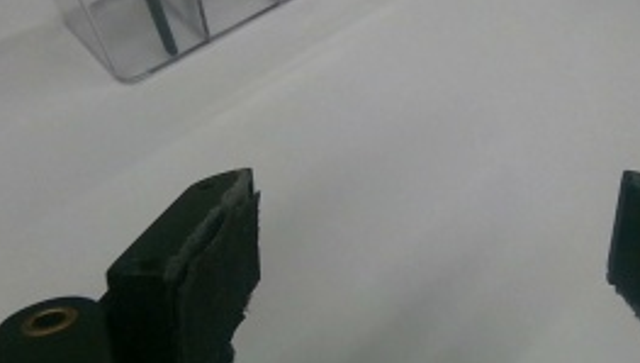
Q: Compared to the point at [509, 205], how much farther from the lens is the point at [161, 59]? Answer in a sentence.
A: The point at [161, 59] is 0.035 m farther back.
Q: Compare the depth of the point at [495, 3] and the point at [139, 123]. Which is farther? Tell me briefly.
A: Farther: the point at [495, 3]
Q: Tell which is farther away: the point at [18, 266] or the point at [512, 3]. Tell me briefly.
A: the point at [512, 3]
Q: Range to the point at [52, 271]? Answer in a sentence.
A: That's 0.197 m.
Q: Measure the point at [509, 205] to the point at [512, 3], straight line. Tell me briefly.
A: Estimated: 0.127 m.
